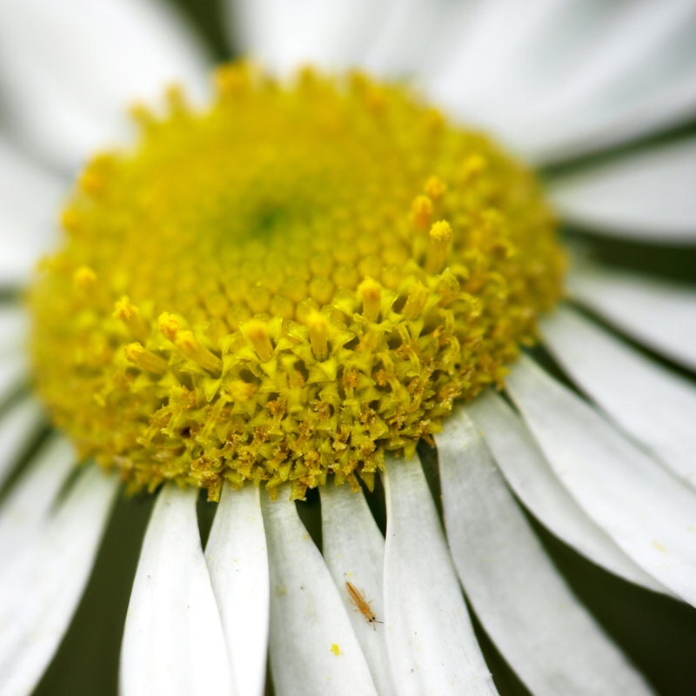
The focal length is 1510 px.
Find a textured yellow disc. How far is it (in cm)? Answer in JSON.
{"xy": [285, 286], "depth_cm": 4.1}
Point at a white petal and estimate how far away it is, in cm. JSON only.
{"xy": [549, 490], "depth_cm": 3.9}
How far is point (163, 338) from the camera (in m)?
0.041
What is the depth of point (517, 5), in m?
0.053
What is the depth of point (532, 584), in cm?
3.8
